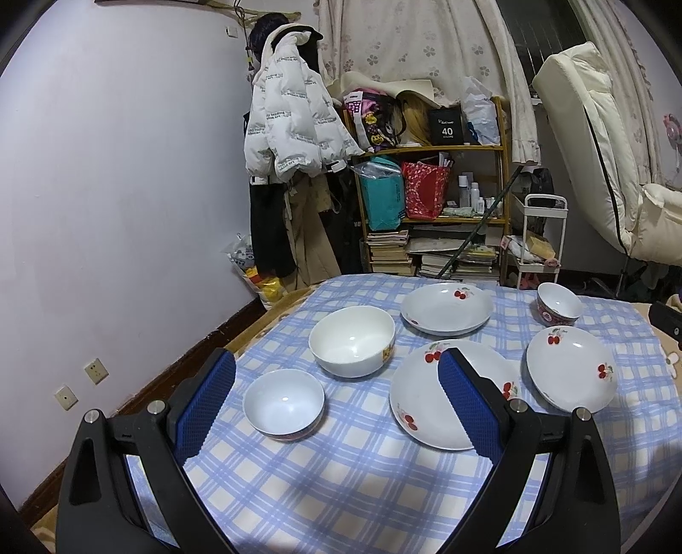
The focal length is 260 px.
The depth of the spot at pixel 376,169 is 106.0 cm.
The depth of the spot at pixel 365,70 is 109.8 cm.
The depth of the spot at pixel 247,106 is 120.8 cm.
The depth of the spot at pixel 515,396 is 27.2 cm.
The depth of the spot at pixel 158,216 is 91.6 cm.
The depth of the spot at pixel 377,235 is 121.7 cm.
